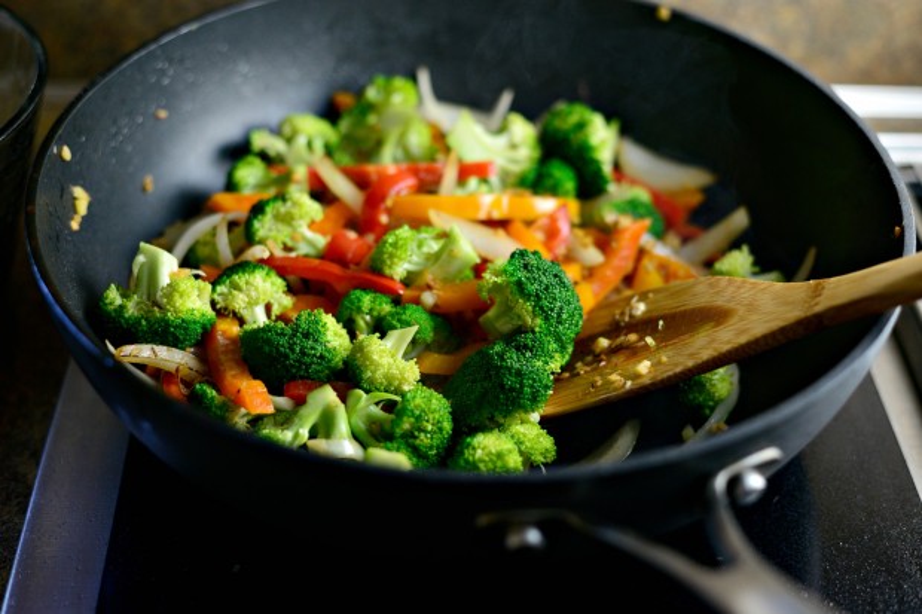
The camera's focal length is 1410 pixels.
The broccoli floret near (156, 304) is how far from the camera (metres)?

~0.476 m.

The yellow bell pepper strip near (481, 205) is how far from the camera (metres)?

~0.519 m.

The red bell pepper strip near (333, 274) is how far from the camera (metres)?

~0.499 m.

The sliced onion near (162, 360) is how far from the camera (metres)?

~0.463 m.

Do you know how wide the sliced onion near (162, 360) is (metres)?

~0.008 m.

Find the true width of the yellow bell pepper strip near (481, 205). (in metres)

~0.010 m.

